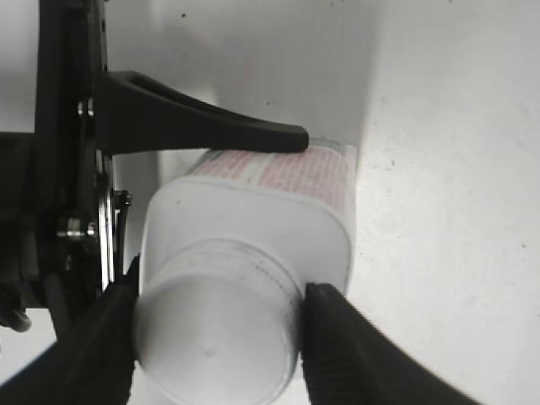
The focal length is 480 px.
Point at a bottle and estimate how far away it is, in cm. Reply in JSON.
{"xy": [253, 227], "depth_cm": 11.5}
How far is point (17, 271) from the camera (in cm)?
14.3
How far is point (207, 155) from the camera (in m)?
0.153
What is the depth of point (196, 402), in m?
0.108
